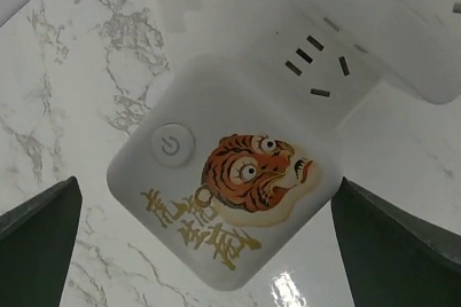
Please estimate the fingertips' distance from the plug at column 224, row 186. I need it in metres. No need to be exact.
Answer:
Close to 0.03 metres.
